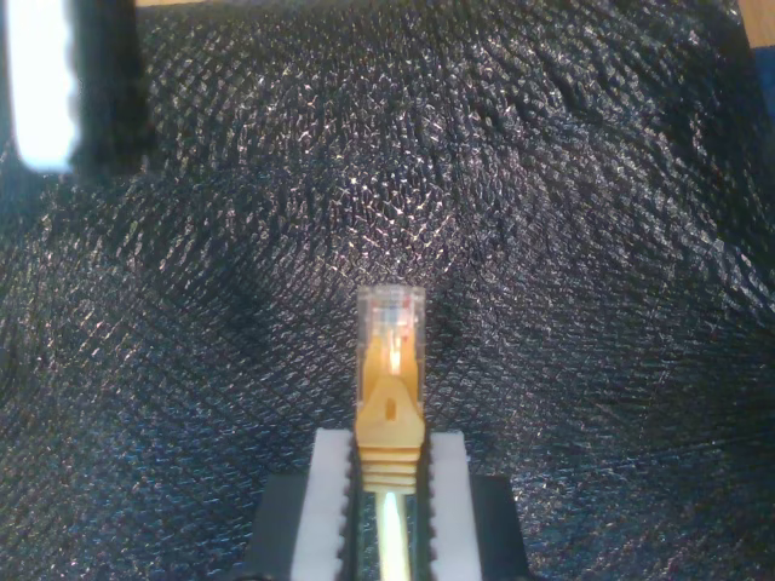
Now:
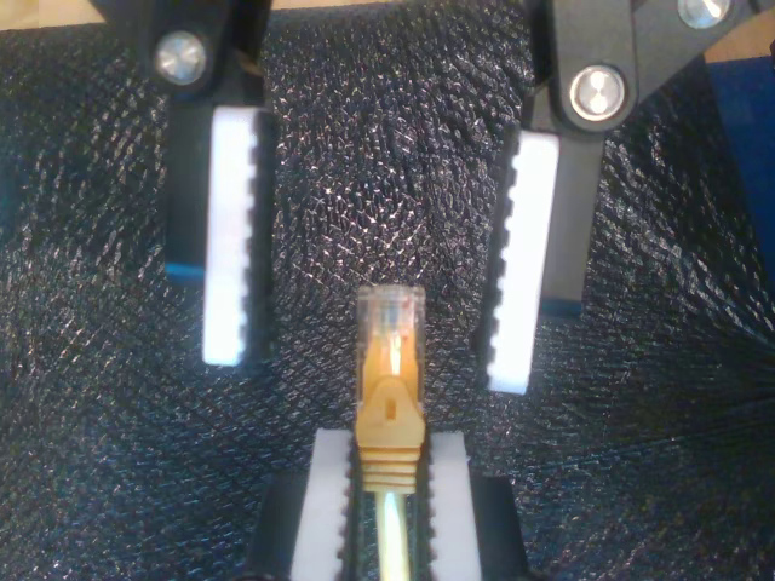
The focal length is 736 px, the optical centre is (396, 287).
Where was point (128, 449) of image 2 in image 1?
[148, 445]
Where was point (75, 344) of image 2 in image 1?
[95, 337]
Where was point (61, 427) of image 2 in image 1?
[80, 422]
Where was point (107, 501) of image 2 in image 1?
[125, 499]
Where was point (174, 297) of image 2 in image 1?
[196, 289]
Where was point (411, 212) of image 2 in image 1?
[439, 203]
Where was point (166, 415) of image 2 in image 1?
[186, 411]
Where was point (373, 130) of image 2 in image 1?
[400, 117]
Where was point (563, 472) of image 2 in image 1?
[597, 476]
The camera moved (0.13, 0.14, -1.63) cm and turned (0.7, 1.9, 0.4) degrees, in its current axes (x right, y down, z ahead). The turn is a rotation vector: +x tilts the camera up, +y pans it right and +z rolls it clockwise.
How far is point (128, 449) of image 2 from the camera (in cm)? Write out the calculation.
In image 1: (148, 445)
Lens distortion: small
Without the rotation = (148, 445) rotated by (-0.7, -1.9, -0.4) degrees = (121, 458)
Disparity in y = 458 − 449 = 9 px, too small to triangulate
Depth ≈ 42.6 cm
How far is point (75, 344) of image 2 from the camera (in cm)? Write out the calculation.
In image 1: (95, 337)
Lens distortion: small
Without the rotation = (95, 337) rotated by (-0.7, -1.9, -0.4) degrees = (66, 349)
Disparity in x = 66 − 75 = -9 px, too small to triangulate
Depth ≈ 44.5 cm
